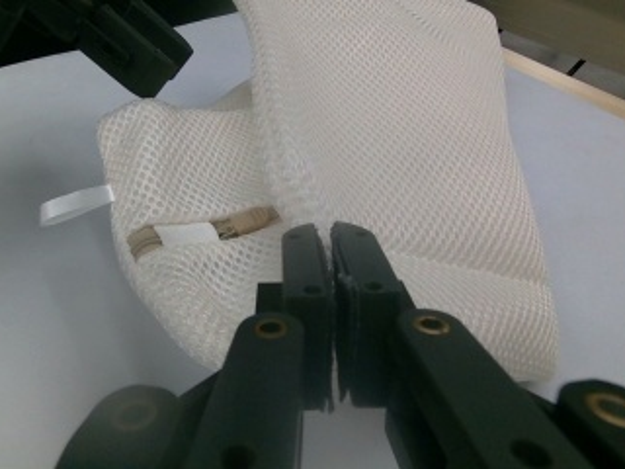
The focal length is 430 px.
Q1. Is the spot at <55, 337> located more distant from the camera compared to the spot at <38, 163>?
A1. no

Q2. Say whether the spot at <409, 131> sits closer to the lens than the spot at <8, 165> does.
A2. yes

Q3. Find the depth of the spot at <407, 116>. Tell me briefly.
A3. I'd estimate 0.222 m.

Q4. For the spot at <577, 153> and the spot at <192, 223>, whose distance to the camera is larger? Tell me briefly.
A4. The more distant is the spot at <577, 153>.

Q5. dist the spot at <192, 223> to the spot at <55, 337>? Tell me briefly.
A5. Best guess: 0.111 m.

